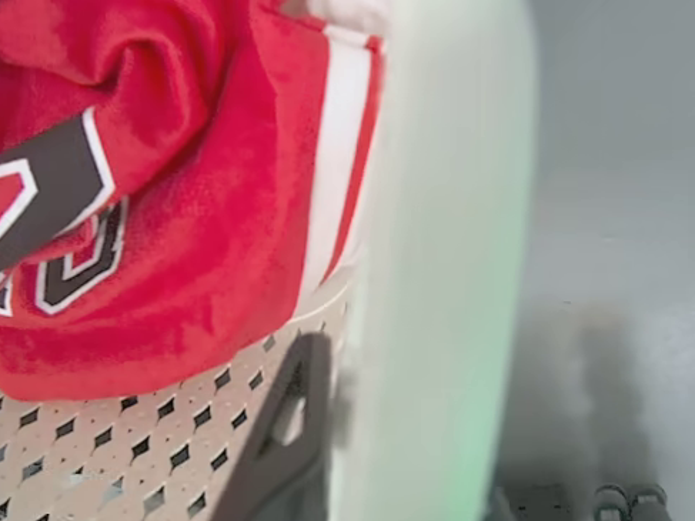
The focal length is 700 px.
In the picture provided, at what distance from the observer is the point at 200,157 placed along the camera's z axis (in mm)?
194

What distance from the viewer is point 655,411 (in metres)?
0.415

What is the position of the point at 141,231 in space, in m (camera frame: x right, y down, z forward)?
(-0.057, -0.008, 0.195)

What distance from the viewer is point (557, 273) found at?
406mm

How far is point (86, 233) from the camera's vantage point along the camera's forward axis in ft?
0.619

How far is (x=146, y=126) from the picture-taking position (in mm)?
184

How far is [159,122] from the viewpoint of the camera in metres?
0.185

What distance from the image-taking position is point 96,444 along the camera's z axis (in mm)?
199

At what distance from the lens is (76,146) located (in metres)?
0.179

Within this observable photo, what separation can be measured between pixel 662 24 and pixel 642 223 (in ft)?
0.331

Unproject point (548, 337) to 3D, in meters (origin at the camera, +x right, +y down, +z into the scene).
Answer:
(0.119, 0.046, 0.418)

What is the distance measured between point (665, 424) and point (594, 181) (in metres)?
0.155

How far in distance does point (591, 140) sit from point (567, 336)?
114mm

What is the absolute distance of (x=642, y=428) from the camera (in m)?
0.421

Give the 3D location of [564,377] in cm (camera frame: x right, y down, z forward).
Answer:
(13.1, 7.1, 42.3)
